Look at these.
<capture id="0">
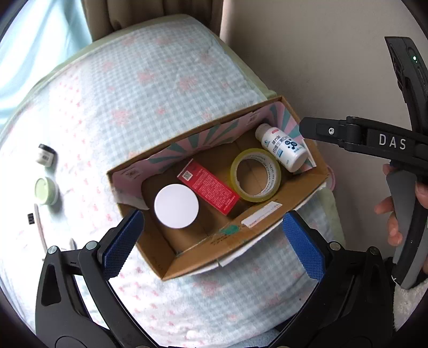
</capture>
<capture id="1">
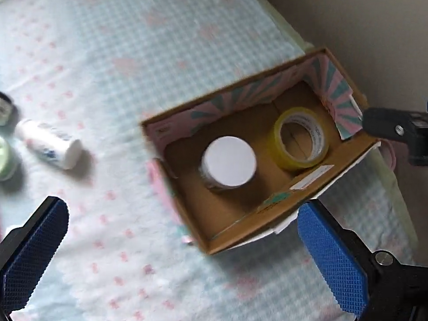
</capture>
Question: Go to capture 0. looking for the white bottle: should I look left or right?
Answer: Right.

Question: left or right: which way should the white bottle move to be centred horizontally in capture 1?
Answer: Right.

